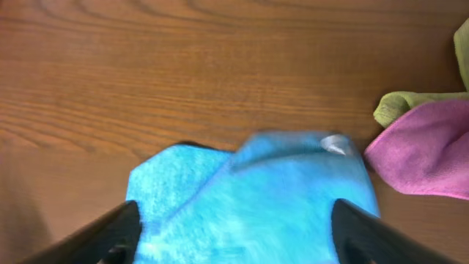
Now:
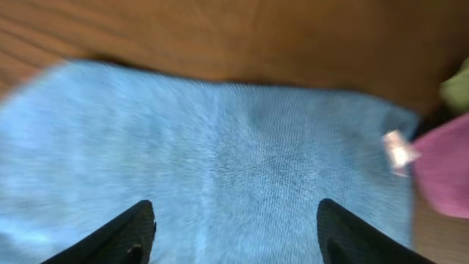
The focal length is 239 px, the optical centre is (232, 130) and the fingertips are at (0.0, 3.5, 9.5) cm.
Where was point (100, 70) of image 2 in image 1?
[189, 149]
